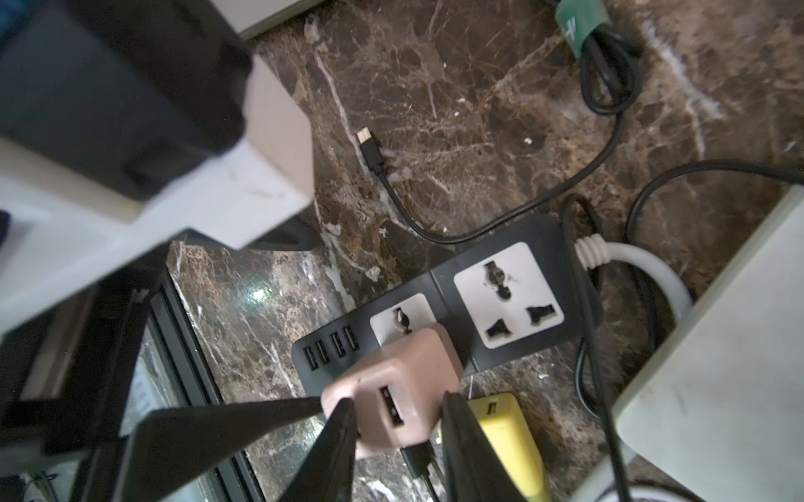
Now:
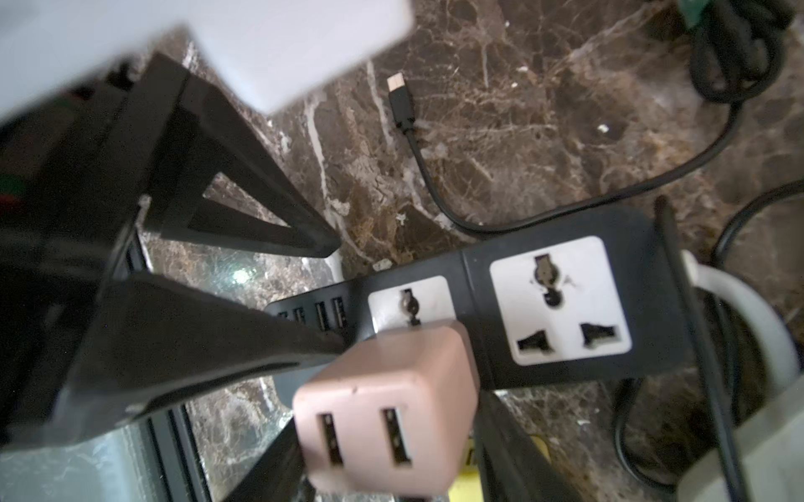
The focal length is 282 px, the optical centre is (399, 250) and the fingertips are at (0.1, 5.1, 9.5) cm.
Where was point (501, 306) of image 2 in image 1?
[467, 306]
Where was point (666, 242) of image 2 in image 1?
[565, 239]
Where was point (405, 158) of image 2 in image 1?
[380, 182]
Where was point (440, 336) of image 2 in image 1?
[421, 335]
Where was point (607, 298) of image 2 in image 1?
[540, 286]
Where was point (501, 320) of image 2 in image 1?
[470, 317]
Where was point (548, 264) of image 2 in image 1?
[495, 268]
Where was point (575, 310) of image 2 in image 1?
[520, 298]
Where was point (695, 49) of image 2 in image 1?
[582, 75]
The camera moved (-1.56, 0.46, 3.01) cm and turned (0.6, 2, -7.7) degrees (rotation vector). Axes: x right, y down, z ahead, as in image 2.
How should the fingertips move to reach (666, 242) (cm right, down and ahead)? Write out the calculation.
In image 1: (565, 239)
Lens distortion: small
Corrected for the turn = (565, 239) rotated by (-0.6, -2, 7.7) degrees = (552, 263)
Disparity in x = 552 - 666 = -114 px
Pixels from centre = 552 - 399 = 153 px
Depth = (focal length * move right - pixels from centre * move ahead) / disparity = (282 * (-1.56) - 153 * 3.01) / (-114) = (-439.92 - 460.53) / (-114) = -900.45 / (-114) = 7.9 cm
Right of the camera = (x - centre x) * depth / focal length = (666 - 399) * 7.9 / 282 = 7.5 cm
Down from the camera = (y - centre y) * depth / focal length = (242 - 250) * 7.9 / 282 = -0.2 cm
From the fingertips = (right, down, depth) - fingertips = (7.5, -0.2, 7.9) - (0.1, 5.1, 9.5) = (7.4, -5.3, -1.6) cm
Between the fingers? no
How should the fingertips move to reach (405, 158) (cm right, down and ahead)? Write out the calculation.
In image 1: (380, 182)
Lens distortion: small
Corrected for the turn = (380, 182) rotated by (-0.6, -2, 7.7) degrees = (379, 182)
Disparity in x = 379 - 405 = -26 px
Pixels from centre = 379 - 399 = -20 px
Depth = (focal length * move right - pixels from centre * move ahead) / disparity = (282 * (-1.56) - (-20) * 3.01) / (-26) = (-439.92 - (-60.2)) / (-26) = -379.72 / (-26) = 14.6 cm
Right of the camera: about 0.3 cm
Down from the camera: about -4.4 cm
From the fingertips = (right, down, depth) - fingertips = (0.3, -4.4, 14.6) - (0.1, 5.1, 9.5) = (0.2, -9.5, 5.1) cm
Between the fingers? no
